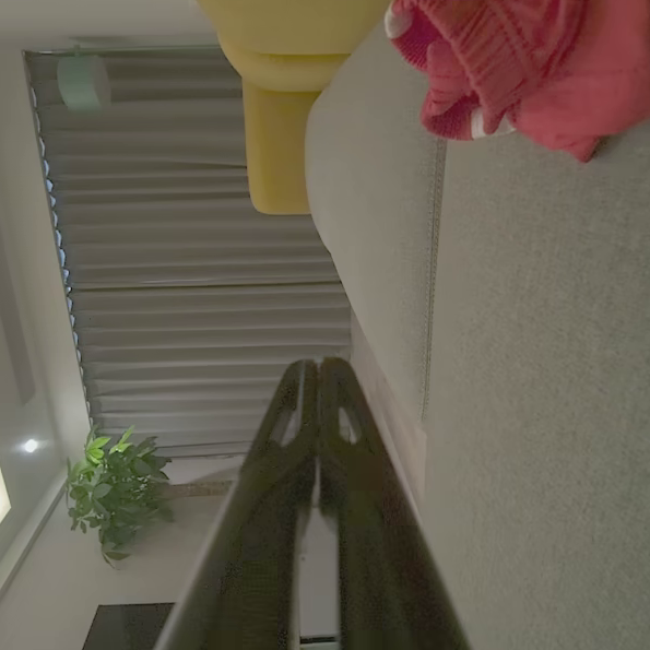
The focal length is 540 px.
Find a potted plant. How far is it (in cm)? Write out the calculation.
Location: (115, 487)
Opposite edges: (66, 499), (167, 488)
Apparent size = √((167 - 66)² + (499 - 488)²) = 102 px
Real size ≈ 63.1 cm
Distance = focal length · real size / apparent size = 540 · 63.1 / 102 = 334.1 cm
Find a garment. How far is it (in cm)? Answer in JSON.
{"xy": [565, 16], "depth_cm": 13.6}
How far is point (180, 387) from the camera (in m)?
4.130
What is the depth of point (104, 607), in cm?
294.0
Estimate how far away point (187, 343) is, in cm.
400.4
